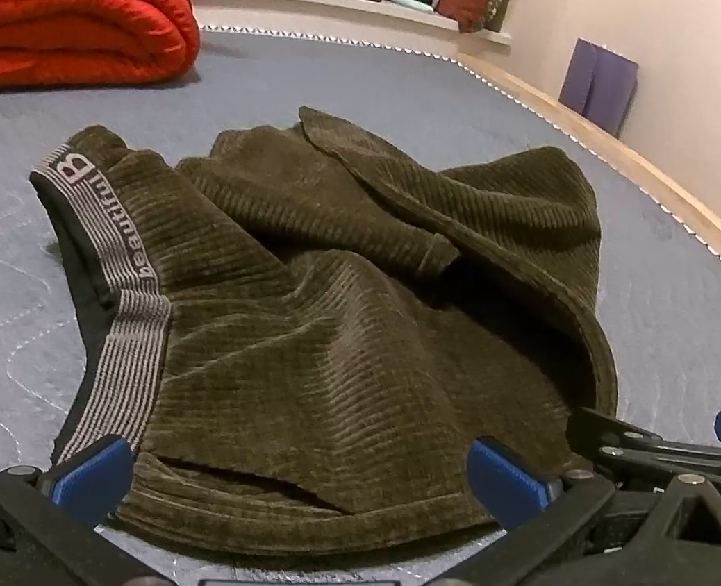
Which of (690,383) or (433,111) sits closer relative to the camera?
(690,383)

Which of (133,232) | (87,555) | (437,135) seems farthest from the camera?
(437,135)

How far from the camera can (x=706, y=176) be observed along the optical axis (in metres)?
1.149

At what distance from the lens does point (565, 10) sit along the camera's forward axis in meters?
1.478

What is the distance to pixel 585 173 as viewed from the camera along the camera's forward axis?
0.907 metres

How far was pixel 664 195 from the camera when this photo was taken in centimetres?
88.3

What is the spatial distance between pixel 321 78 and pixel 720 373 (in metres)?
0.895

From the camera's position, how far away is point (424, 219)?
0.403 m

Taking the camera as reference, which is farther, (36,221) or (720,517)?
(36,221)

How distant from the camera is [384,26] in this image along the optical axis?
1.401 metres

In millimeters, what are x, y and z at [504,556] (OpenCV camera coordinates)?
(22, 38, 68)

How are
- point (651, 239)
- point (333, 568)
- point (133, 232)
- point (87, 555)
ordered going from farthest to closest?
point (651, 239) → point (133, 232) → point (333, 568) → point (87, 555)

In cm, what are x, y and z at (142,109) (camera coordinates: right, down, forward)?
(-32.4, -28.3, 70.5)

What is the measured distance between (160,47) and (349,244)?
60.5 centimetres

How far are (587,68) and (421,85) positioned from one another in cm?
54.8

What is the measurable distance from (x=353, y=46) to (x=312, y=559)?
1.408m

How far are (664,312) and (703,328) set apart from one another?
2.76 inches

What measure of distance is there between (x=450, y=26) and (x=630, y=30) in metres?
0.572

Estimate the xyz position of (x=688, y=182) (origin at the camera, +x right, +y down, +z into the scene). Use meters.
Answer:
(0.908, -0.310, 1.206)

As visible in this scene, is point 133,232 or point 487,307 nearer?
point 133,232

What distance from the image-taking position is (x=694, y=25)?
42.78 inches

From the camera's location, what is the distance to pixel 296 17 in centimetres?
130.2

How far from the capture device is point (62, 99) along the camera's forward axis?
0.696 metres
